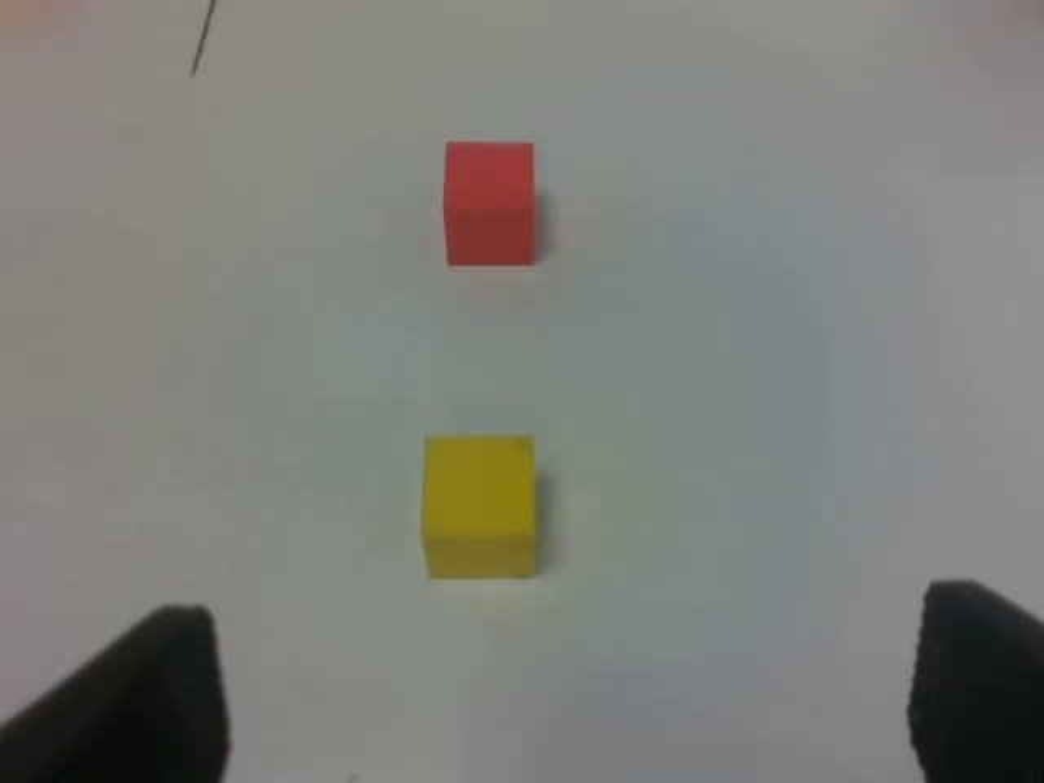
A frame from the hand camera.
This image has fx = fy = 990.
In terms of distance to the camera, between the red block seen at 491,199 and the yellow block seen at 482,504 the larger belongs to the red block.
